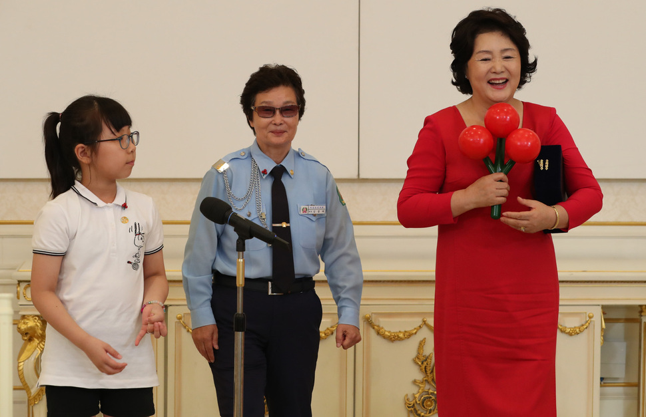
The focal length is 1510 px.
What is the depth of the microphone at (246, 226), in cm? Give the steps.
Opposite edges: (202, 200), (287, 247)
Actual span parallel to the image plane ≈ 25.6 cm
Span in pixels = √((287 - 202)² + (247 - 200)²) = 97 px
Distance from the camera = focal length · actual span / span in pixels = 1510 · 25.6 / 97 = 398.5 cm
